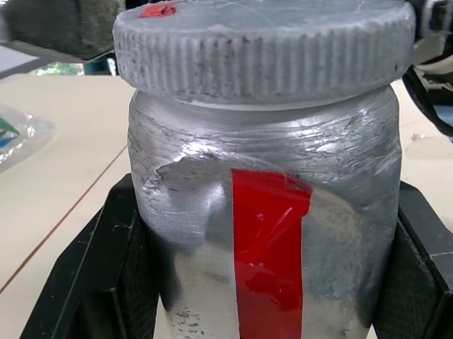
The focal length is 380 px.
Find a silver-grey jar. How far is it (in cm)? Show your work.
Location: (201, 233)
Endpoints: (133, 183), (399, 183)
Size in the image = 399 - 133 = 266 px
Real size ≈ 4.6 cm
Depth = focal length · real size / size in the image = 380 · 4.6 / 266 = 6.6 cm
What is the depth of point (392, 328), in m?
0.069
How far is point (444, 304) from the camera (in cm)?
5.6
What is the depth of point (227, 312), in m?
0.067
